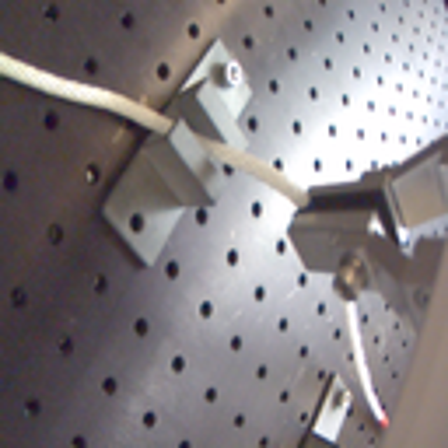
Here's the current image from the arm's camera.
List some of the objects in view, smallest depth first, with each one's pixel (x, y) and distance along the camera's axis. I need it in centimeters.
small metal bracket: [173, 173]; 14.9 cm
small metal bracket: [334, 407]; 23.7 cm

